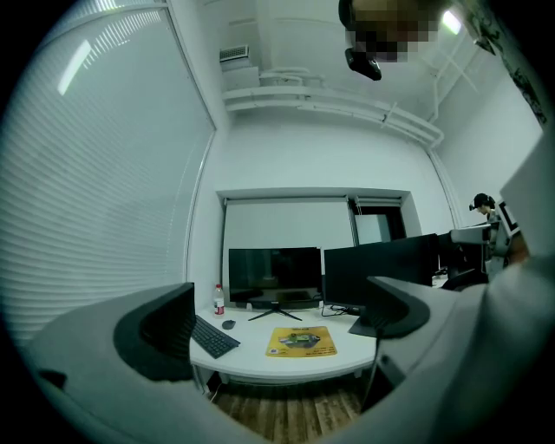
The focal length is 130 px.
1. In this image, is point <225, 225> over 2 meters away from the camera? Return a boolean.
false
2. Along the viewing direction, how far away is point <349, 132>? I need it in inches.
56.0 inches, roughly.
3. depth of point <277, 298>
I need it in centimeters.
Around 76.3 centimeters.
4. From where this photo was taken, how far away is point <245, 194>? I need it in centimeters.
I'd estimate 124.0 centimeters.
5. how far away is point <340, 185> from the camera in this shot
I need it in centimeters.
Point <340, 185> sits about 116.7 centimeters away.
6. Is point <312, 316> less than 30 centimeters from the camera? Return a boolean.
false
